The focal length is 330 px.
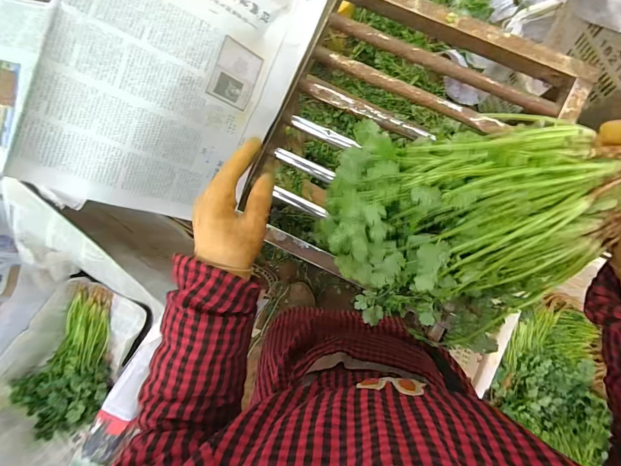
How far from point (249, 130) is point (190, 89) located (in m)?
0.092

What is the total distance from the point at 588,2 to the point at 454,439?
0.910 meters

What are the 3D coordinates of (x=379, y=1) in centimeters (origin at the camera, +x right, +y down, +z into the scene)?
(11.2, -37.5, 52.5)

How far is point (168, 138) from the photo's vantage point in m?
0.421

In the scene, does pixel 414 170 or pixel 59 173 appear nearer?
pixel 414 170

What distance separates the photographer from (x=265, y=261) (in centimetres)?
129.0

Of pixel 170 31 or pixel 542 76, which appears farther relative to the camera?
pixel 542 76

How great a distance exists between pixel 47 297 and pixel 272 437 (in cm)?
63.8

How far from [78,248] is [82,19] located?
33.1cm

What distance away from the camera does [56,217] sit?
49.3 centimetres

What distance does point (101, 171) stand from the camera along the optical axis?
399 millimetres

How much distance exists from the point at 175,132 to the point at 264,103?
0.420 ft

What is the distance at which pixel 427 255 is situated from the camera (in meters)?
0.294

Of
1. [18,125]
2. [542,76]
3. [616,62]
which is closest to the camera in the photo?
[18,125]

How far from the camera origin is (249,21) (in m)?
0.414

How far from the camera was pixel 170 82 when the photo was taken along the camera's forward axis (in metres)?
0.399

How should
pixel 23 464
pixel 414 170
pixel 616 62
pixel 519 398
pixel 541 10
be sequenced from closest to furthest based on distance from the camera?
1. pixel 414 170
2. pixel 23 464
3. pixel 616 62
4. pixel 519 398
5. pixel 541 10

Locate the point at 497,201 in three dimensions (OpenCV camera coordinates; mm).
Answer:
(159, -27, 273)

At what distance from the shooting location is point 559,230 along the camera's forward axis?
25.0 centimetres

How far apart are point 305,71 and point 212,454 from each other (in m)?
0.525

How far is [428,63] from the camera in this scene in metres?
0.518

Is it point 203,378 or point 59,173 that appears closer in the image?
point 203,378

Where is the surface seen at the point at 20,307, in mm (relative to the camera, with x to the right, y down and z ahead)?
(-560, 144, 639)
